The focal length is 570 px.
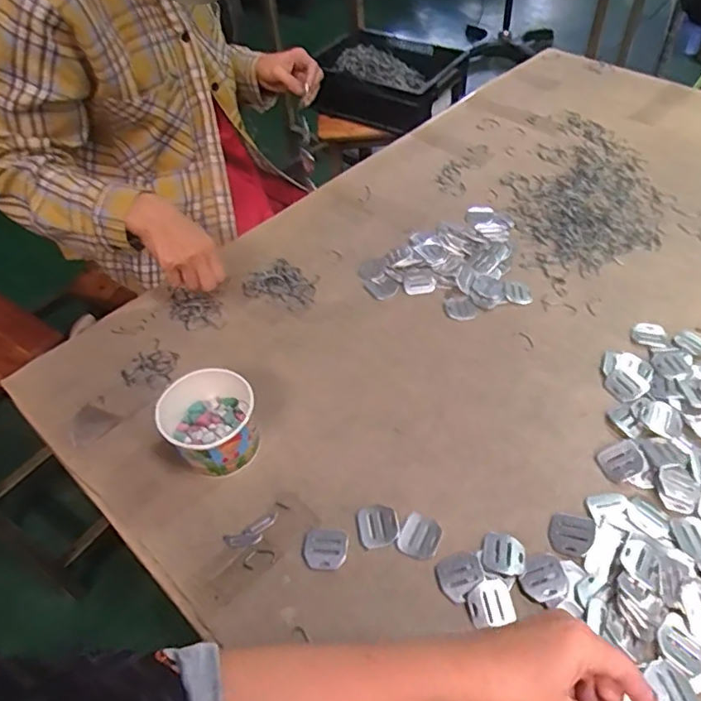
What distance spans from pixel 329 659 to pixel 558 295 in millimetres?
536

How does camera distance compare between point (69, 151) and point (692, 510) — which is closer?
point (692, 510)

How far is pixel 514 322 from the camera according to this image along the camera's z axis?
0.705m

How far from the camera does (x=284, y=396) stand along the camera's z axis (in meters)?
0.655

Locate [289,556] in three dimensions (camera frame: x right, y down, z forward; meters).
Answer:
(-0.057, 0.192, 0.532)

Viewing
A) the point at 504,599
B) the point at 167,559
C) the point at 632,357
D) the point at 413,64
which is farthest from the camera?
the point at 413,64

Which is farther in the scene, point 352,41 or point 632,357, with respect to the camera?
point 352,41

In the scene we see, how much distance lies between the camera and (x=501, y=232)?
82.6cm

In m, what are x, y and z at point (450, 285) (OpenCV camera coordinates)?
(0.135, -0.087, 0.755)

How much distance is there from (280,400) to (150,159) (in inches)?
18.30

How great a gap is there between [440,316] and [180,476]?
36.1 centimetres

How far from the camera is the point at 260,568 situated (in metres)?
0.528

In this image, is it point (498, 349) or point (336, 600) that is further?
point (498, 349)

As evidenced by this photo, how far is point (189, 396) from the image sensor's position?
1.976ft

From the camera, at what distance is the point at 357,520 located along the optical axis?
550 mm

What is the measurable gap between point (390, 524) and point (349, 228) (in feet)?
1.582

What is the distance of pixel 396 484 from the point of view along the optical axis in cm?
56.7

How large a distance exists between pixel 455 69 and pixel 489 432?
113.0cm

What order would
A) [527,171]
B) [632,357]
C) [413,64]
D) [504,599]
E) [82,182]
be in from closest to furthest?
1. [504,599]
2. [632,357]
3. [82,182]
4. [527,171]
5. [413,64]

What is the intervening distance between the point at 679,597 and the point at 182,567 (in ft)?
1.446

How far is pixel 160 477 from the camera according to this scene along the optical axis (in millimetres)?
602

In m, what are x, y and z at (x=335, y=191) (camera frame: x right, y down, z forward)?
(-0.024, -0.266, 0.949)

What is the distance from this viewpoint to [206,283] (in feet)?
2.415
